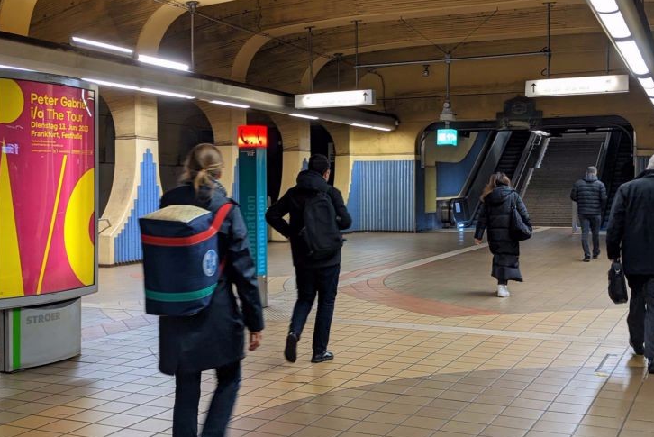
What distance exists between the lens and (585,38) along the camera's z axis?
15766 mm

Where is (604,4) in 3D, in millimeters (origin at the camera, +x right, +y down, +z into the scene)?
(2188, -1688, 5945)

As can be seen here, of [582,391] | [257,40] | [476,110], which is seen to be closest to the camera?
[582,391]

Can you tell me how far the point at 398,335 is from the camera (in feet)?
22.3

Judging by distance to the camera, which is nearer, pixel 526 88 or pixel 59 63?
pixel 59 63

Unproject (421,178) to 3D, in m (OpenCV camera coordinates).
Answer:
(2.66, -1.12, 21.35)

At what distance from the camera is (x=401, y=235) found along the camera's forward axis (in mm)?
19858

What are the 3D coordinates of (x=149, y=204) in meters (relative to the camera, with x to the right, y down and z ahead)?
(-3.15, -0.26, 13.35)

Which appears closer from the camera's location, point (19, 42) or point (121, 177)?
point (19, 42)

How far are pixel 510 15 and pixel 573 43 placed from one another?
3.05m

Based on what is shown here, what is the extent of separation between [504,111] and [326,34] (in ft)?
19.1

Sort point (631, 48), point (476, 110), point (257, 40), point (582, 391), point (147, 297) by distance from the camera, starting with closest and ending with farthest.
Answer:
point (147, 297) → point (582, 391) → point (631, 48) → point (257, 40) → point (476, 110)

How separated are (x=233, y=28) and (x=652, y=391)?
11.3 meters

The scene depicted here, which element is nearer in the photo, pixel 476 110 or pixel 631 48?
pixel 631 48

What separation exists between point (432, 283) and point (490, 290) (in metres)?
0.96

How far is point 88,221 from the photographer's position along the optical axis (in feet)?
19.6

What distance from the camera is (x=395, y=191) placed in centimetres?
2080

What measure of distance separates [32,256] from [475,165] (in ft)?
66.4

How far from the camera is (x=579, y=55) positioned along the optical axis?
17.3 meters

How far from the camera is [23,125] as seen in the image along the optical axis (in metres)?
5.41

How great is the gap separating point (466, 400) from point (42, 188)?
337cm

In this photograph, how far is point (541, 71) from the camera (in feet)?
58.6

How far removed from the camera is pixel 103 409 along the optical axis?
4573 mm
